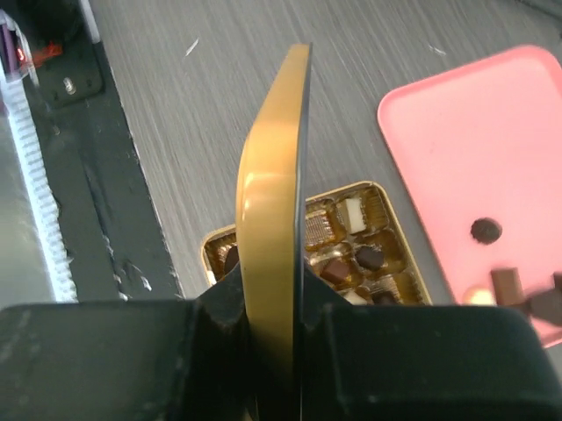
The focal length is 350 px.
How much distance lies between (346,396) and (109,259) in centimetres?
38.6

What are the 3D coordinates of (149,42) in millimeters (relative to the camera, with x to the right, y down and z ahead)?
(-161, -204, 413)

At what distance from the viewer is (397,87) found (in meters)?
0.399

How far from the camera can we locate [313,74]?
0.403 meters

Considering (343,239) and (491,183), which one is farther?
(491,183)

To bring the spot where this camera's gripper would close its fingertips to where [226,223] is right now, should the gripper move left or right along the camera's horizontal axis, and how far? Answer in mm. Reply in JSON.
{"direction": "left", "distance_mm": 57}

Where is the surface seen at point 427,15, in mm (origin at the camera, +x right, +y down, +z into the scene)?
(177, -238, 415)

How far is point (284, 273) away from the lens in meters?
0.063

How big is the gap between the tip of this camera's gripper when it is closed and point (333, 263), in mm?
191

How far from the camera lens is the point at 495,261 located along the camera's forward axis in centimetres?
36.0

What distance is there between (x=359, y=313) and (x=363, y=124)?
0.383m

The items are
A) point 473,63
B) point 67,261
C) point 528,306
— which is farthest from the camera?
point 473,63

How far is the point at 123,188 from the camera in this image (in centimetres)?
38.2

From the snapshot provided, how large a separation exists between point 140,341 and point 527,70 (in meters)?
0.503

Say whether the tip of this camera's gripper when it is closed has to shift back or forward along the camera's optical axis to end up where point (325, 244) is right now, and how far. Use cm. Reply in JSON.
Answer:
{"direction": "forward", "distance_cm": 20.0}

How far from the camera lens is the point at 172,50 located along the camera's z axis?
41.1cm

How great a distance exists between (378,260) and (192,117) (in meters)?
0.260

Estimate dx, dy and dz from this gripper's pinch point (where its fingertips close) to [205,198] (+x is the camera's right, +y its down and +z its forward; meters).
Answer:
(-0.082, -0.031, 0.230)

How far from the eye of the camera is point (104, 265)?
366 millimetres

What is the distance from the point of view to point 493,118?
0.387 metres

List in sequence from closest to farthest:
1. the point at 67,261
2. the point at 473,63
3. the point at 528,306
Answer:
1. the point at 528,306
2. the point at 67,261
3. the point at 473,63

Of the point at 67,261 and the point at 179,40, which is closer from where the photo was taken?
the point at 67,261

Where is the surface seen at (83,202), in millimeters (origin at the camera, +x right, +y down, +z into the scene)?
(-219, -9, 377)

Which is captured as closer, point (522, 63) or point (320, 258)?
point (320, 258)

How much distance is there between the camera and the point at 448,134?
385 mm

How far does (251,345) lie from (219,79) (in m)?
0.386

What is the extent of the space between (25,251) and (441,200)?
17.89 inches
